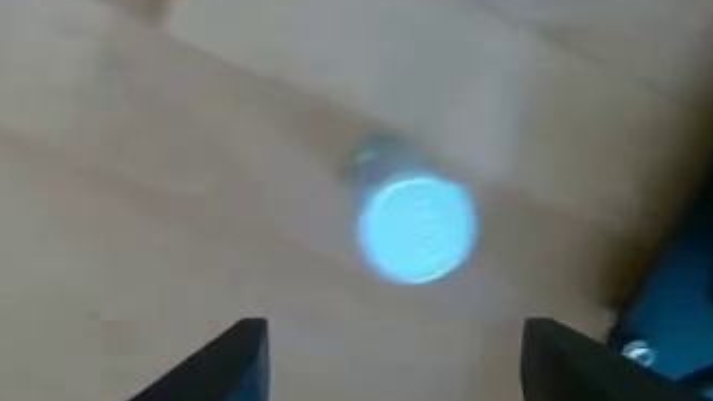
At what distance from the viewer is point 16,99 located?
20.8 cm

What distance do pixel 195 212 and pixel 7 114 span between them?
0.063 meters

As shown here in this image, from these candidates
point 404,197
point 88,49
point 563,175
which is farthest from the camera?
point 563,175

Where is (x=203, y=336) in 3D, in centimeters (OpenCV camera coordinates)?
(-5.1, 4.6, 23.3)

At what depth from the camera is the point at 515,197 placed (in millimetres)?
227

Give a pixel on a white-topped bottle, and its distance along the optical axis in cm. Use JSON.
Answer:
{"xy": [415, 229], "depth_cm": 16.0}

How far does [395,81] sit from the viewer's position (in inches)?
8.45

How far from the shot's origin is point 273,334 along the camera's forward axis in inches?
9.22

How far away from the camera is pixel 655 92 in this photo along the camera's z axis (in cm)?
22.1

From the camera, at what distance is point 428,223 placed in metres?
0.160

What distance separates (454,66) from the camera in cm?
21.5

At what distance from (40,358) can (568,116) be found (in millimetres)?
191

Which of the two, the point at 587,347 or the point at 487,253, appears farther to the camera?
the point at 487,253

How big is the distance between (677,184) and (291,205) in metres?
0.126

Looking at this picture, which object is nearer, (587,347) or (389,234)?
(587,347)

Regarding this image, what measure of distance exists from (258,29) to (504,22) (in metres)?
0.074

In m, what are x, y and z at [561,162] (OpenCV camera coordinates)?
(0.066, -0.012, 0.225)

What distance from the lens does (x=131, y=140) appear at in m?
0.213
